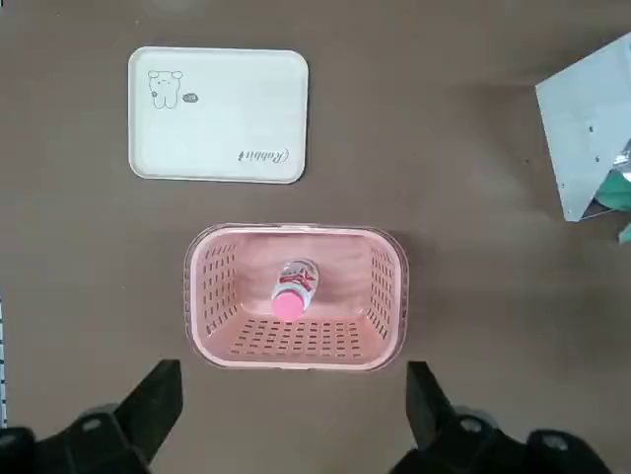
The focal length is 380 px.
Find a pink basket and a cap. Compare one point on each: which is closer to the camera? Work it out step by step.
Pink basket: pixel (351, 328), depth: about 64.2 cm
Cap: pixel (288, 306), depth: about 47.8 cm
Comparison: 47.8 < 64.2
Closer to the camera: cap
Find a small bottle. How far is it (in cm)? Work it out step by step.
Position in the image: (297, 283)
Edge pixels: (276, 281), (311, 297)
Apparent size = sqrt((311 - 276)^2 + (297 - 281)^2) = 38 px
Real size: about 5.2 cm
Distance = focal length * real size / apparent size = 380 * 5.2 / 38 = 52.0 cm
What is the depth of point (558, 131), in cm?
61.5
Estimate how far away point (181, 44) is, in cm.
65.1
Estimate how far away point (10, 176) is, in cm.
67.9
